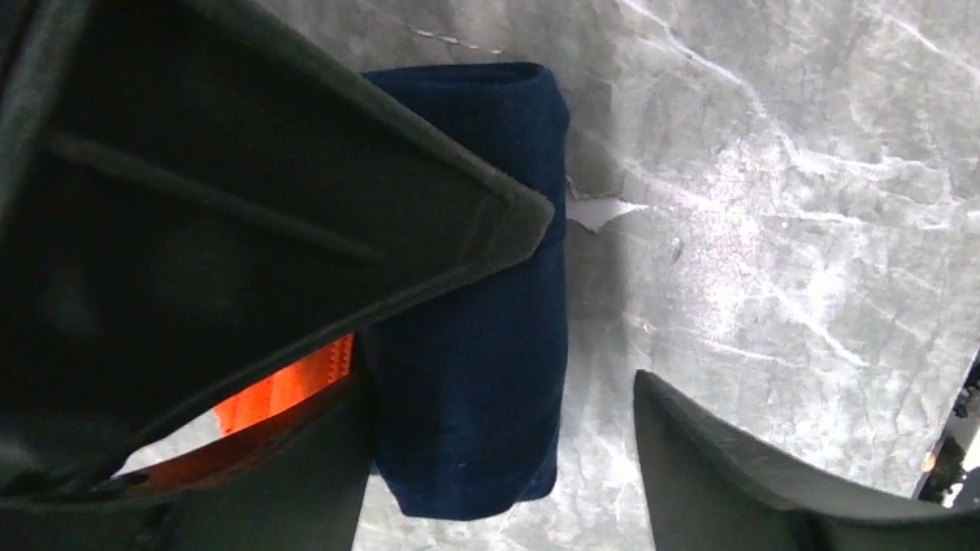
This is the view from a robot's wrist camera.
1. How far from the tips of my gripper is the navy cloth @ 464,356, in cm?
From the fingertips, the distance to the navy cloth @ 464,356 comes to 3.1 centimetres.
